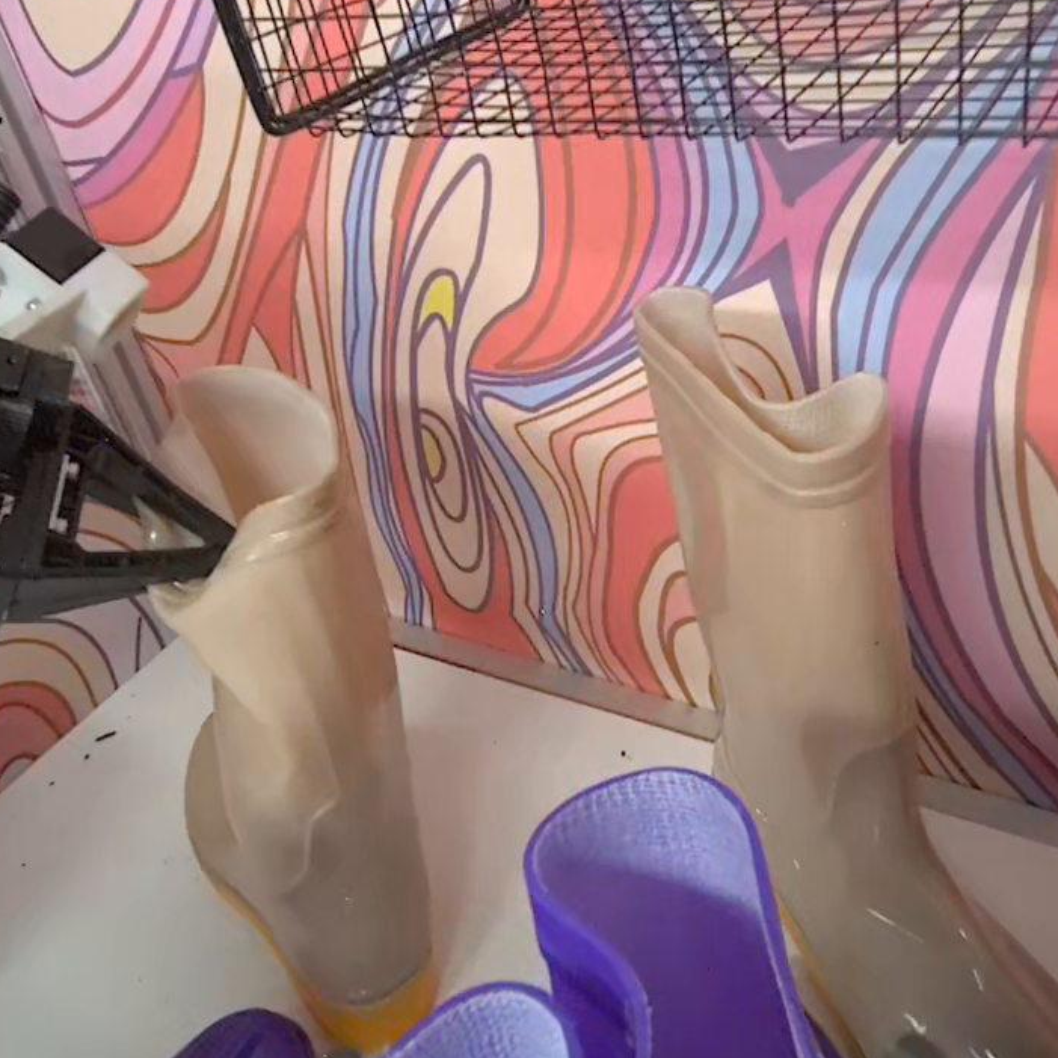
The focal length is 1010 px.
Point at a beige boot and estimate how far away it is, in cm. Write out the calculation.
Location: (296, 800)
Opposite edges: (206, 723), (397, 695)
Size in the image = √((397 - 206)² + (723 - 695)²) = 193 px
True size ≈ 7.5 cm
Depth = focal length · true size / size in the image = 1010 · 7.5 / 193 = 39.2 cm
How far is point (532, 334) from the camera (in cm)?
56.5
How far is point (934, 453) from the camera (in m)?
0.480
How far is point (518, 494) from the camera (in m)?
0.633
